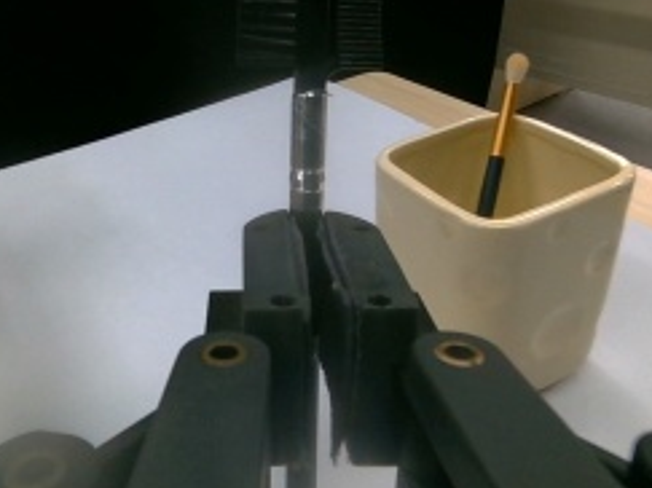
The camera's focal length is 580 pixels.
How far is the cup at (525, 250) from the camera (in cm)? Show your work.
Physical size ~ 9.9 cm
Edges: (377, 208), (609, 274)
Size in pixels = sqrt((609 - 377)**2 + (274 - 208)**2) = 241 px
Distance from the camera = focal length * physical size / size in pixels = 580 * 9.9 / 241 = 23.8 cm
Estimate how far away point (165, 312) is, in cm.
36.3
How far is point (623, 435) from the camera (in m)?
0.253
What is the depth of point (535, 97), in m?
1.993
